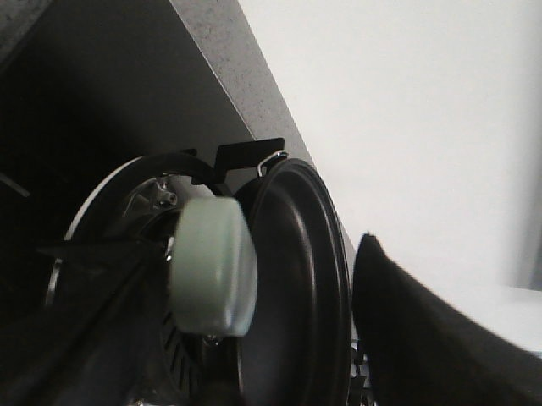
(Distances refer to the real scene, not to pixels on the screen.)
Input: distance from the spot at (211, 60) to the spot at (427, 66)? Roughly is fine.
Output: 21 cm
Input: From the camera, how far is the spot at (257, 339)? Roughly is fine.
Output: 24 cm
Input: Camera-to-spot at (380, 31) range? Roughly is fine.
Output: 38 cm
